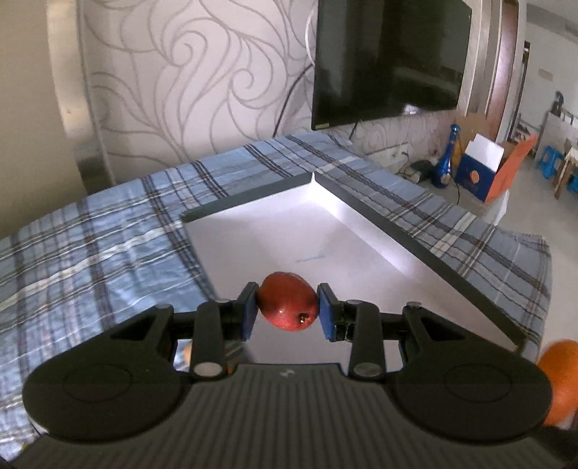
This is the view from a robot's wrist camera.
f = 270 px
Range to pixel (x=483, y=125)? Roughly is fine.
around 47 inches

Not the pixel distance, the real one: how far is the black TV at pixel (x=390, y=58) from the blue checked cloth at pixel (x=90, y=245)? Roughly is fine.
around 32 inches

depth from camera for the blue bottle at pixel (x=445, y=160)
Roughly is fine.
around 41 inches

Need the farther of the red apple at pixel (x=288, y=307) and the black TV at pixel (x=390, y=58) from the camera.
the black TV

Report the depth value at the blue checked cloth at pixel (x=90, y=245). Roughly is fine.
around 11 inches

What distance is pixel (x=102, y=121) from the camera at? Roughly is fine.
around 15 inches

